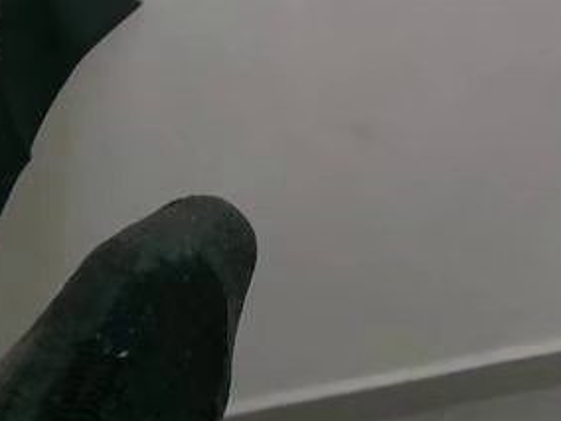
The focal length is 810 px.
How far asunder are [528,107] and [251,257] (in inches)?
30.31

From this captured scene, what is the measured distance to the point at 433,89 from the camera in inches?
32.03

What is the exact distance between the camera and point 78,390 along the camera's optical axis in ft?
0.221

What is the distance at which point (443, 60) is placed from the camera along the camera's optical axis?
0.794m

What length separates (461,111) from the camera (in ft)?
2.712

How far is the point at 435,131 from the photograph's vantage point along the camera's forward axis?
841mm

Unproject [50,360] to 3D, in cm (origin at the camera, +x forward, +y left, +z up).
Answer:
(7.0, 1.8, -1.2)

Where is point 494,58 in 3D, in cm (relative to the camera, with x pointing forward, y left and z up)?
(79.0, -22.0, 15.5)

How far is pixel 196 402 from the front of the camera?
0.085m

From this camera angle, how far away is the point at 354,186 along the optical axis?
88.3 cm

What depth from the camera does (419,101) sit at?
82.2cm

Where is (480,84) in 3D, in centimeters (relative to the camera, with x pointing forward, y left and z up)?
(80.7, -20.9, 13.0)

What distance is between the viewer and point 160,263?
0.084m
